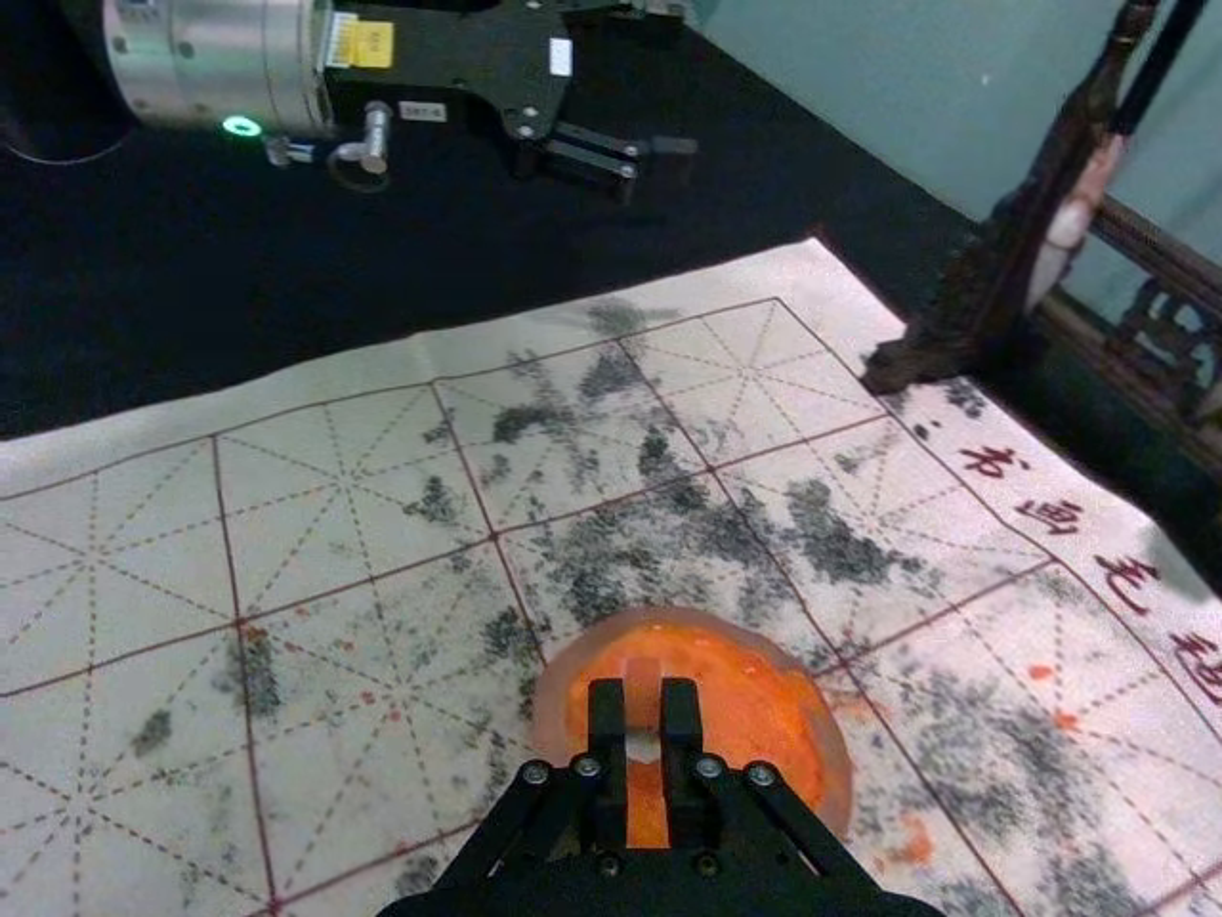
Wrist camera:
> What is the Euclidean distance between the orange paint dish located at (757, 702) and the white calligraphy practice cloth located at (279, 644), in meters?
0.168 meters.
